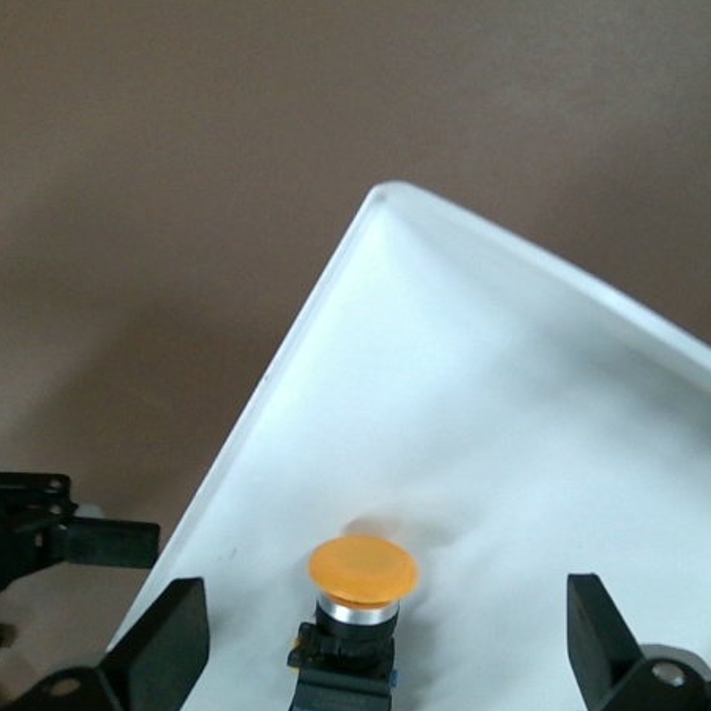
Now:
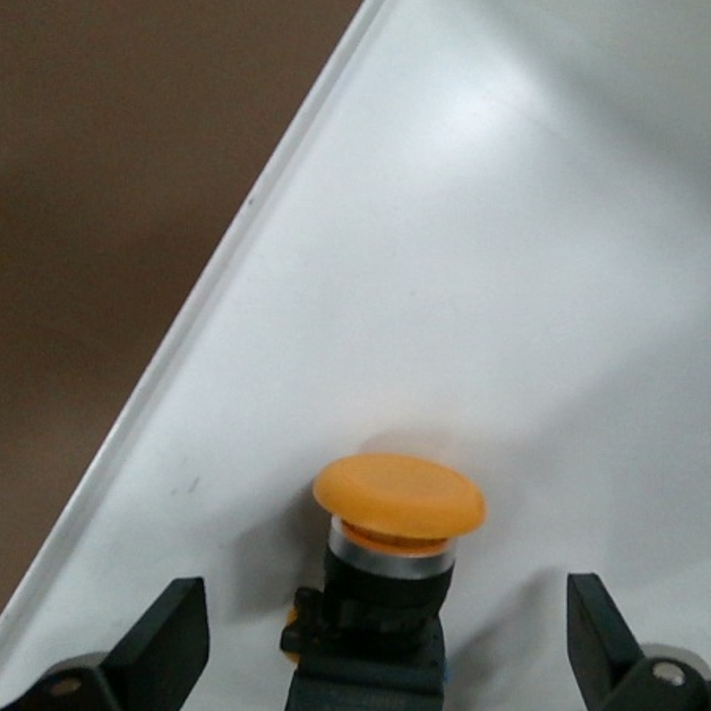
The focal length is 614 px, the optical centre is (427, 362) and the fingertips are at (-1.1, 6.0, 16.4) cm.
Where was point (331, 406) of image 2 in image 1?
[321, 503]
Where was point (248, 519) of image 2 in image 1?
[268, 576]
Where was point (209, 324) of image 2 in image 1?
[241, 450]
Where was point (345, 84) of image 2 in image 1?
[329, 295]
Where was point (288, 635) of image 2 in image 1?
[292, 656]
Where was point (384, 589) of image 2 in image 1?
[350, 631]
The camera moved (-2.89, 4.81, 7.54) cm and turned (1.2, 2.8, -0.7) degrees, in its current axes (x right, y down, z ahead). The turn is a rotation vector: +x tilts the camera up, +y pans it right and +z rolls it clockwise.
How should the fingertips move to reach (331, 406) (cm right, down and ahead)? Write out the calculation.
Same point in image 1: (321, 503)
Lens distortion: small
Corrected for the turn = (321, 503) rotated by (-1.2, -2.8, 0.7) degrees = (287, 517)
Shift in y = 517 − 406 = 111 px
Pixels from centre = 517 − 362 = 155 px
Depth = (focal length × move down − pixels from centre × move ahead) / shift = (614 × 4.81 − 155 × 7.54) / 111 = (2953.34 − 1168.7) / 111 = 1784.64 / 111 = 16.1 cm
Right of the camera = (x − centre x) × depth / focal length = (331 − 427) × 16.1 / 614 = -2.5 cm
Down from the camera = (y − centre y) × depth / focal length = (406 − 362) × 16.1 / 614 = 1.2 cm
Offset = (right, down, depth) − fingertips = (-2.5, 1.2, 16.1) − (-1.1, 6.0, 16.4) = (-1.4, -4.8, -0.3) cm
Would the fingertips close on that exact spot? no
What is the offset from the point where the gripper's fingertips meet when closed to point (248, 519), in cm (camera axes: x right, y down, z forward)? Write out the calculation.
Same point in image 1: (268, 576)
Lens distortion: small
Corrected for the turn = (268, 576) rotated by (-1.2, -2.8, 0.7) degrees = (231, 592)
Shift in y = 592 − 519 = 73 px
Pixels from centre = 592 − 362 = 230 px
Depth = (focal length × move down − pixels from centre × move ahead) / shift = (614 × 4.81 − 230 × 7.54) / 73 = (2953.34 − 1734.2) / 73 = 1219.14 / 73 = 16.7 cm
Right of the camera = (x − centre x) × depth / focal length = (248 − 427) × 16.7 / 614 = -4.9 cm
Down from the camera = (y − centre y) × depth / focal length = (519 − 362) × 16.7 / 614 = 4.3 cm
Offset = (right, down, depth) − fingertips = (-4.9, 4.3, 16.7) − (-1.1, 6.0, 16.4) = (-3.8, -1.7, 0.3) cm
Would the fingertips close on that exact spot? maybe
